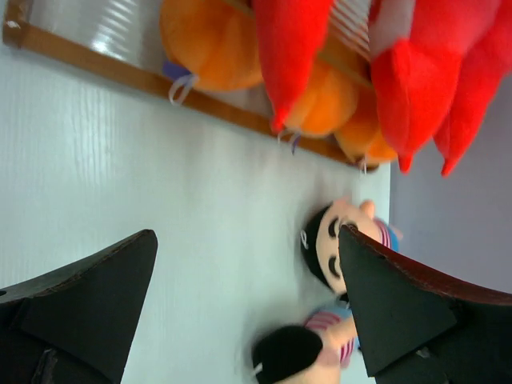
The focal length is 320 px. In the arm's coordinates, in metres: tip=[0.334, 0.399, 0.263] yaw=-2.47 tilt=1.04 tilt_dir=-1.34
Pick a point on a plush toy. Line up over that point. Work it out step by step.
Plush toy: pixel (318, 235)
Going straight down, the gripper lands at: (128, 218)
Gap right in the picture ≈ 0.236 m
Gap up in the picture ≈ -0.031 m
Picture right, in the arm's axes = (cos(yaw), sin(yaw)) = (cos(-2.47), sin(-2.47)) = (-0.783, -0.622)
Picture up, in the arm's axes = (-sin(yaw), cos(yaw)) = (0.622, -0.783)
Move = gap right * picture right + gap up * picture up = 0.236 * (-0.783, -0.622) + (-0.031) * (0.622, -0.783) = (-0.204, -0.123) m
Target = tip + move = (0.334, 0.399) + (-0.204, -0.123) = (0.130, 0.276) m
Length of the move = sqrt((-0.204)^2 + (-0.123)^2) = 0.238 m
Lined up before moving (within 0.02 m)? 0.238 >= 0.02, so no
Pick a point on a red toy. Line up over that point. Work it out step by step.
Red toy: pixel (290, 26)
Going straight down, the gripper lands at: (128, 218)
Gap right in the picture ≈ 0.046 m
Gap up in the picture ≈ 0.123 m
Picture right, in the arm's axes = (cos(yaw), sin(yaw)) = (cos(-2.47), sin(-2.47)) = (-0.783, -0.622)
Picture up, in the arm's axes = (-sin(yaw), cos(yaw)) = (0.622, -0.783)
Move = gap right * picture right + gap up * picture up = 0.046 * (-0.783, -0.622) + 0.123 * (0.622, -0.783) = (0.040, -0.125) m
Target = tip + move = (0.334, 0.399) + (0.040, -0.125) = (0.374, 0.274) m
Length of the move = sqrt(0.040^2 + (-0.125)^2) = 0.131 m
Lined up before moving (within 0.02 m)? 0.131 >= 0.02, so no
